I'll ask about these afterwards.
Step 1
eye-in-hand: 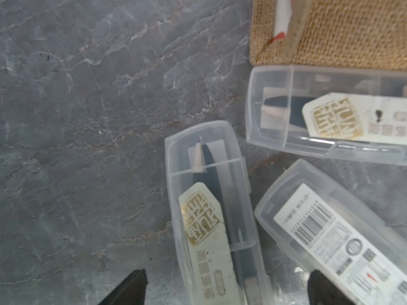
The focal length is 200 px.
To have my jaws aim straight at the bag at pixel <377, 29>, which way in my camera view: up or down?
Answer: up
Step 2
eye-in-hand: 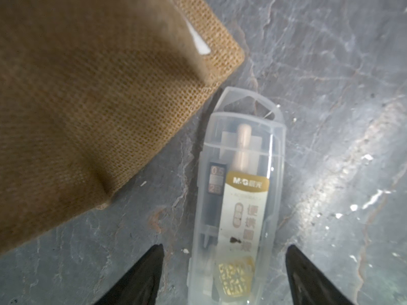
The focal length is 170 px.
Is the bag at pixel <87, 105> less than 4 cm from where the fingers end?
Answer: no
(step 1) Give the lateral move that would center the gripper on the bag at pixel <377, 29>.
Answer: 7.4 cm to the right
